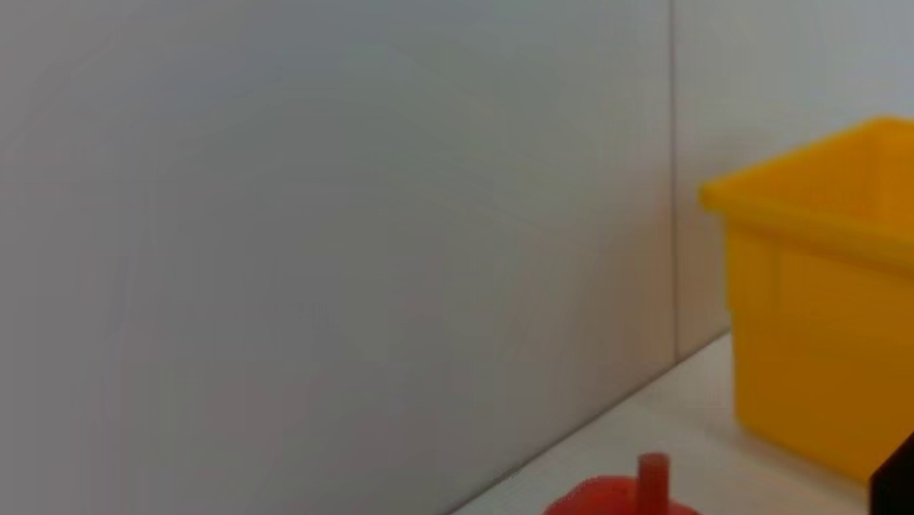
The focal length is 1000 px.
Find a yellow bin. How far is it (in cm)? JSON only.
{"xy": [819, 218], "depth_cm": 38.6}
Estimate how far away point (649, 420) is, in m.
0.476
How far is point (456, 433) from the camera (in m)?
0.420
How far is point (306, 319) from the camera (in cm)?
35.8
